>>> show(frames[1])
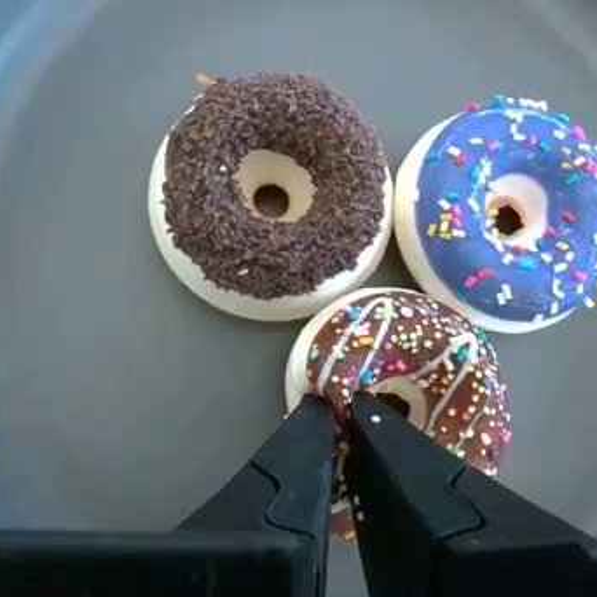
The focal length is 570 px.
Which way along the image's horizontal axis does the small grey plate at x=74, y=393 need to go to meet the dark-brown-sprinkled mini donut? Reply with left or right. Right.
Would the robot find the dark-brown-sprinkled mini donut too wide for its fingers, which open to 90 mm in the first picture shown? Nope.
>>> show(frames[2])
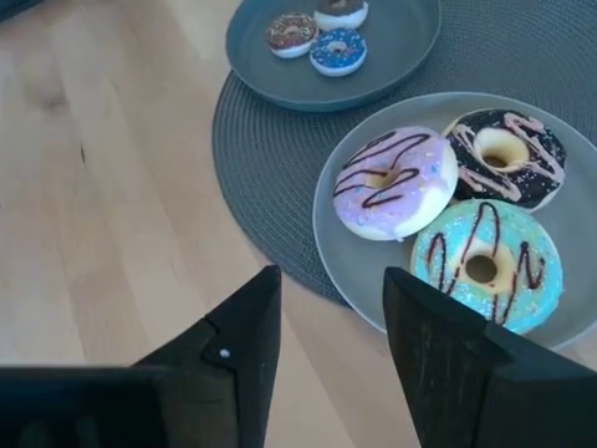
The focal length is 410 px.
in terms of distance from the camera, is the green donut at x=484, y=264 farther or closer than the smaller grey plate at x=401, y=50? Closer.
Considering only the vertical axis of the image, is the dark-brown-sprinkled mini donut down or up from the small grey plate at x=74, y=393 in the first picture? Up.
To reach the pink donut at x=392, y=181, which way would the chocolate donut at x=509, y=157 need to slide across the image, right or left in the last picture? Left.
